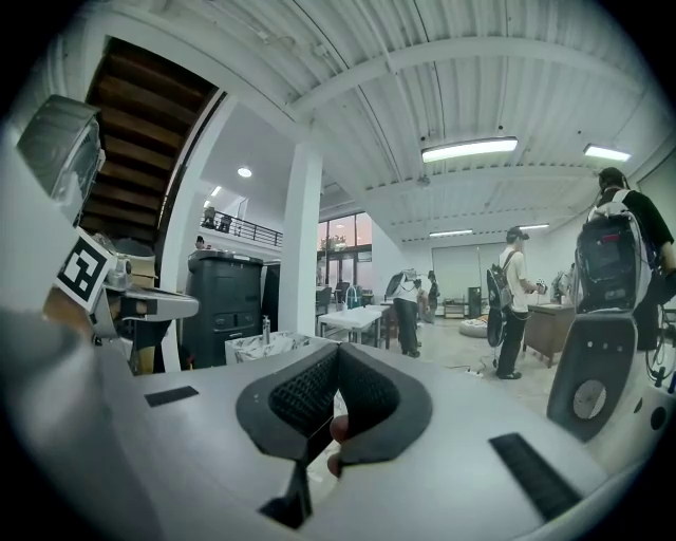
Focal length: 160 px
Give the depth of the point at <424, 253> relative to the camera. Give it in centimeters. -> 487.0
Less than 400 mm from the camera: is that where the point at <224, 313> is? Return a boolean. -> False
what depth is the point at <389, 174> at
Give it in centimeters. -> 242.3
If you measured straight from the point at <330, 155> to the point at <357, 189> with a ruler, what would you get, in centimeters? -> 89.0
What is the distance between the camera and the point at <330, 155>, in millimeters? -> 1876
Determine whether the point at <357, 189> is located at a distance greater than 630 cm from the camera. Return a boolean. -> False
